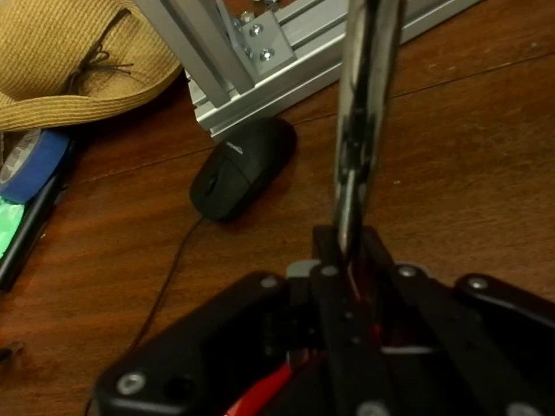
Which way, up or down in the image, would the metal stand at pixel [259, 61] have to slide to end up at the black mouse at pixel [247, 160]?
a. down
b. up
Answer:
a
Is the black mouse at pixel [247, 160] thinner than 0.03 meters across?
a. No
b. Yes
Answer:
a
